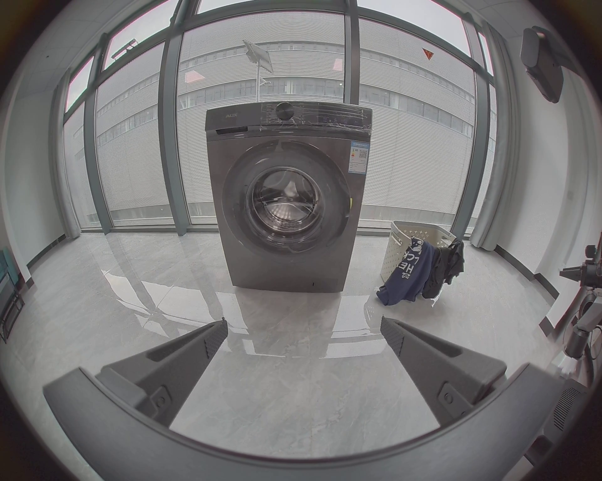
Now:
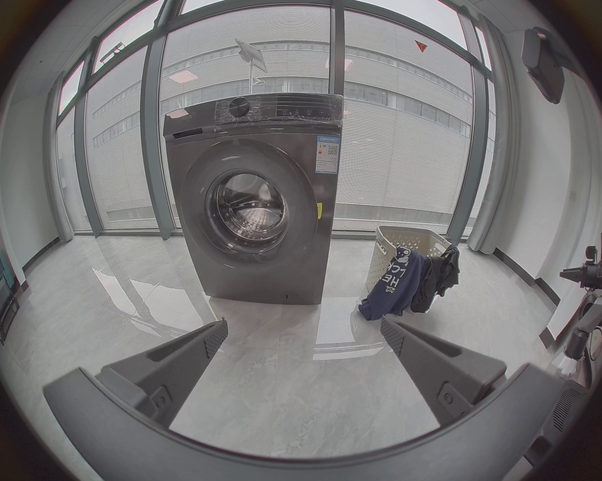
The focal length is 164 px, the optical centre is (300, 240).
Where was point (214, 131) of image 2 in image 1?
[260, 131]
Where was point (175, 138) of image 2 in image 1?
[217, 134]
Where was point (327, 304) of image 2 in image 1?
[347, 293]
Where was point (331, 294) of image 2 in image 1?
[350, 284]
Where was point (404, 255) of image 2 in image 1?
[418, 244]
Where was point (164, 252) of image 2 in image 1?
[181, 247]
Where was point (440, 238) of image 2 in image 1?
[446, 232]
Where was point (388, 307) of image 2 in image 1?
[403, 292]
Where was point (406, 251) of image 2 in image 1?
[420, 242]
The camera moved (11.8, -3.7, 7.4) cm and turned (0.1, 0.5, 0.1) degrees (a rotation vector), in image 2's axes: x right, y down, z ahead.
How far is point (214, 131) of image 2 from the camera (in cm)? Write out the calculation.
In image 1: (260, 131)
Lens distortion: too large to triangulate
Estimated depth ≈ 40.1 cm
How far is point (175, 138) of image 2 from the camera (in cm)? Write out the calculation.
In image 1: (217, 134)
Lens distortion: too large to triangulate
Estimated depth ≈ 40.3 cm
